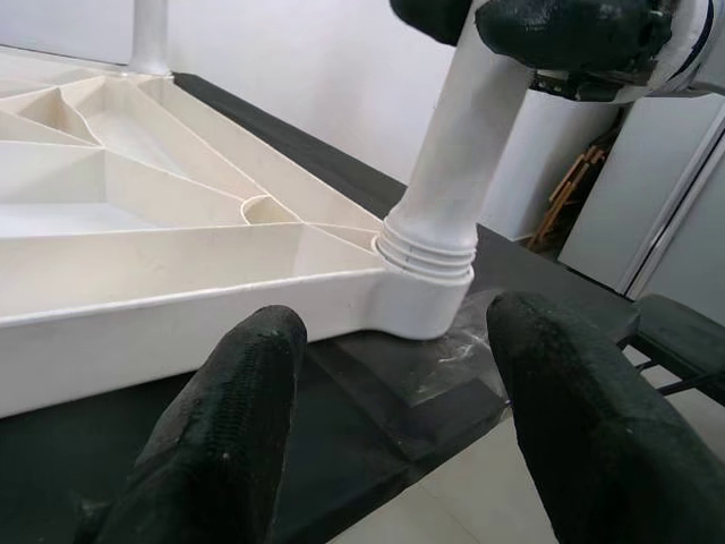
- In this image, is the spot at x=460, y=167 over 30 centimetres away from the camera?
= no
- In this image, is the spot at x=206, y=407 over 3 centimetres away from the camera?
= yes
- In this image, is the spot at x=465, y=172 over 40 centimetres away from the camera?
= no
